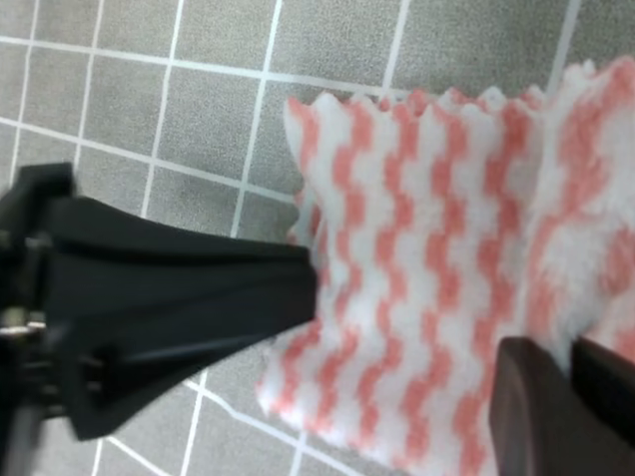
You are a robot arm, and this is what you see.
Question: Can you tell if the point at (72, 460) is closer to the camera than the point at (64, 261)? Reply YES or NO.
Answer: NO.

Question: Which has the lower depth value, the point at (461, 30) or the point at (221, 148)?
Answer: point at (461, 30)

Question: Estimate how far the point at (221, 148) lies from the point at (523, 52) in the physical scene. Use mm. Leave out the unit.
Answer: 107

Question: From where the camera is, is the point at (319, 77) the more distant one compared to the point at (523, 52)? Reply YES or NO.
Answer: YES.

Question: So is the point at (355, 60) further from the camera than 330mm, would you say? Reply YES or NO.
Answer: NO.

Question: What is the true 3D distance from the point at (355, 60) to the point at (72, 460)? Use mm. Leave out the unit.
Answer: 205

